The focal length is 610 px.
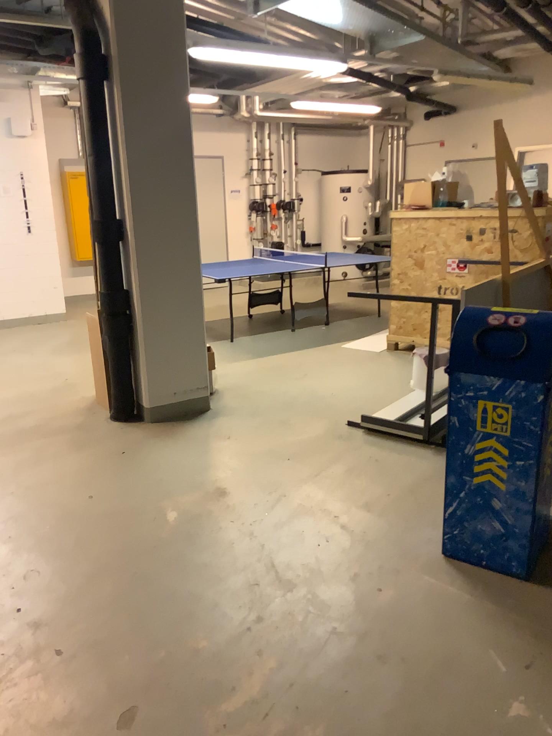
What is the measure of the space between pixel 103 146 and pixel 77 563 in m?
2.67

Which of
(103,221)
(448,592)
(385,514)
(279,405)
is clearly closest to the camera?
(448,592)

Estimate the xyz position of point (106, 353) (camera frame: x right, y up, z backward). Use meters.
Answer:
(-1.19, 0.04, -4.32)

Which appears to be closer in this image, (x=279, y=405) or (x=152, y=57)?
(x=152, y=57)

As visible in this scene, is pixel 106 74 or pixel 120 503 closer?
pixel 120 503

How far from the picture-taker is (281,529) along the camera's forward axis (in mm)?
2908

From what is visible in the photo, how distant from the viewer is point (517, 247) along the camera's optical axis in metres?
3.94

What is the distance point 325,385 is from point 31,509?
2.51 m

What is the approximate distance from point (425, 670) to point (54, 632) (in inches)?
52.5

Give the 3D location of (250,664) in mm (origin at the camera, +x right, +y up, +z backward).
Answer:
(-84, -1041, -2088)

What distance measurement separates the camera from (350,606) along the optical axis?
2.35 m

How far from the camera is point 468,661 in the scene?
80.9 inches

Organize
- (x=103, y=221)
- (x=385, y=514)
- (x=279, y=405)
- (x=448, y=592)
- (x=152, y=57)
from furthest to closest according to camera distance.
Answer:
(x=279, y=405)
(x=103, y=221)
(x=152, y=57)
(x=385, y=514)
(x=448, y=592)

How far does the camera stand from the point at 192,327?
4.41m

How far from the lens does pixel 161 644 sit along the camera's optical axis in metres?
2.18

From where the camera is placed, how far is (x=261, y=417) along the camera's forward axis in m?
4.34

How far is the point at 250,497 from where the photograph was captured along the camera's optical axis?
3.22 metres

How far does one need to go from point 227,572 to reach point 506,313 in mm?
1570

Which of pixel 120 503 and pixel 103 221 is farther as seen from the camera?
pixel 103 221

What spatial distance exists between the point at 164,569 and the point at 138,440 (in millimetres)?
1501

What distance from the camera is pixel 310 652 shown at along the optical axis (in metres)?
2.13

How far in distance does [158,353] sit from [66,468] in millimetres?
1048

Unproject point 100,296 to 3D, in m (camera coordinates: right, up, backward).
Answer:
(-1.22, 0.44, -4.26)
